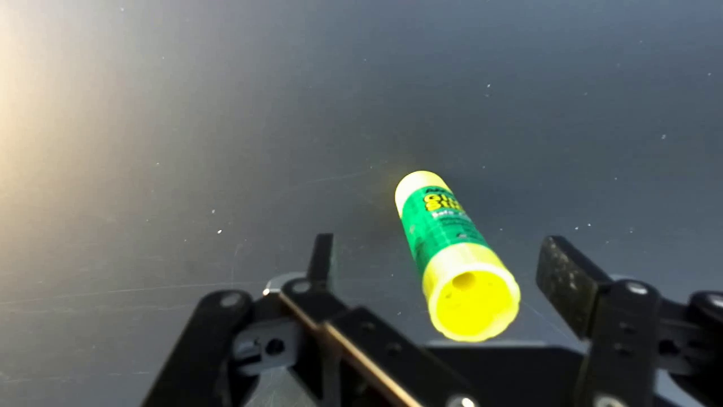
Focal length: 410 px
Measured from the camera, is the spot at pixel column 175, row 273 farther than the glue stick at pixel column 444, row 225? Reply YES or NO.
YES
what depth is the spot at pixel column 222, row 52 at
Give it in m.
0.22 metres
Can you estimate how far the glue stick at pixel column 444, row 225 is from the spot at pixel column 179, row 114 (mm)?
154 millimetres
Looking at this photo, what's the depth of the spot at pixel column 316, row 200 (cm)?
25 centimetres
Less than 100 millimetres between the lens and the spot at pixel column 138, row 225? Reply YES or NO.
NO
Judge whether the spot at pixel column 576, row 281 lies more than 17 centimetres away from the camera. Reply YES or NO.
NO
